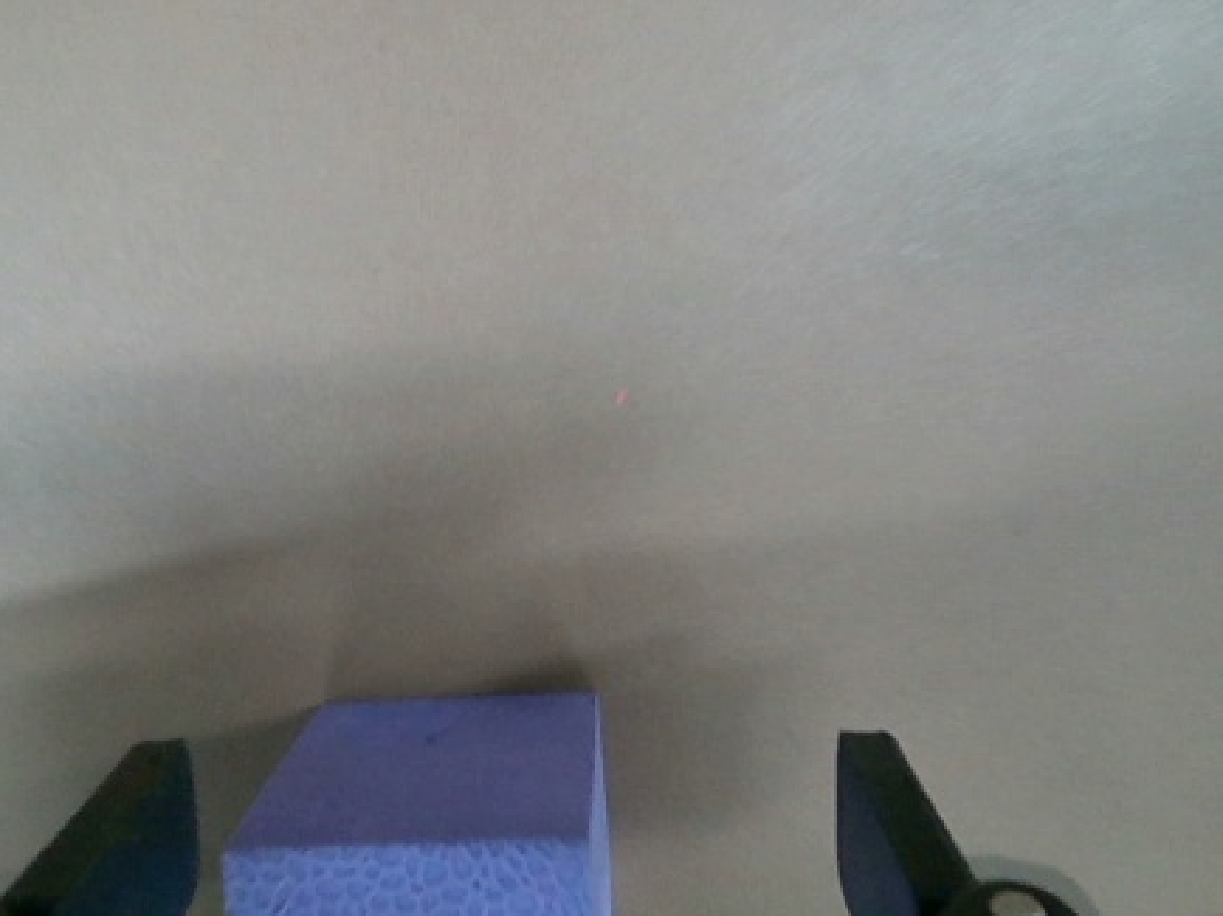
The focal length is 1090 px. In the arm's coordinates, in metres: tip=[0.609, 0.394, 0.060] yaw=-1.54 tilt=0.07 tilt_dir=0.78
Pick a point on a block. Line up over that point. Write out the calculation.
Block: at (418, 861)
Where the gripper would land: (550, 632)
Gap right in the image ~ -0.015 m
Gap up in the image ~ -0.016 m
Image right, in the arm's axes = (cos(yaw), sin(yaw)) = (cos(-1.54), sin(-1.54)) = (0.031, -1.000)
Image up, in the arm's axes = (-sin(yaw), cos(yaw)) = (1.000, 0.031)
Move = gap right * image right + gap up * image up = -0.015 * (0.031, -1.000) + (-0.016) * (1.000, 0.031) = (-0.016, 0.015) m
New position = tip + move = (0.609, 0.394) + (-0.016, 0.015) = (0.593, 0.409) m
Length of the move = sqrt((-0.016)**2 + 0.015**2) = 0.022 m
Lined up before the move (within 0.02 m)? 0.022 >= 0.02, so no
